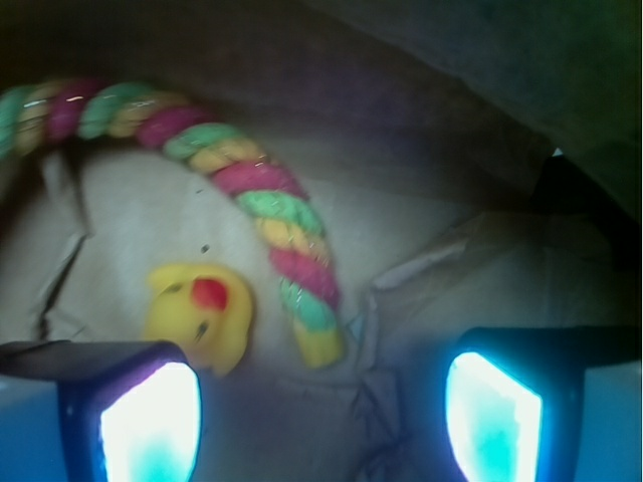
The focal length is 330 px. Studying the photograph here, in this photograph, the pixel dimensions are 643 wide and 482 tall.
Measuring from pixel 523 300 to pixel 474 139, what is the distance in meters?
0.055

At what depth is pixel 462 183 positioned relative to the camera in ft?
0.355

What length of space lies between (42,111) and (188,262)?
0.202ft

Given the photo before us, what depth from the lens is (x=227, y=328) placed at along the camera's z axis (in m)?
0.100

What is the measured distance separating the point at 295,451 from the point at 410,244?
7.6 centimetres

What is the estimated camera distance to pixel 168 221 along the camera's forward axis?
0.113 metres

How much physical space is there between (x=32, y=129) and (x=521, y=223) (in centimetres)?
15.4

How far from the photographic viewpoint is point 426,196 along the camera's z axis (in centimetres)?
11.0

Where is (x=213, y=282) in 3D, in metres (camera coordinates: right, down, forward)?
(-0.028, 0.011, 0.101)

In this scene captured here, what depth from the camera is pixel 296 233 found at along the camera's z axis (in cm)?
9.6

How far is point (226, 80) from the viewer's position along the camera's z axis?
10.3 centimetres

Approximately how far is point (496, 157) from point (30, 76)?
0.152m

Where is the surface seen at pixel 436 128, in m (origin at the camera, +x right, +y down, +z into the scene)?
(0.042, -0.038, 0.104)

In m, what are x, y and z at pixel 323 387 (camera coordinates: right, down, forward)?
(0.006, 0.045, 0.105)

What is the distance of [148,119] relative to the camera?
0.098 m

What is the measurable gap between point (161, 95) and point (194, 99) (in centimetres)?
1.0

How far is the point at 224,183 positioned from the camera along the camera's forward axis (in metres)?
0.102

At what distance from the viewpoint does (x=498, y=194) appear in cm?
10.7
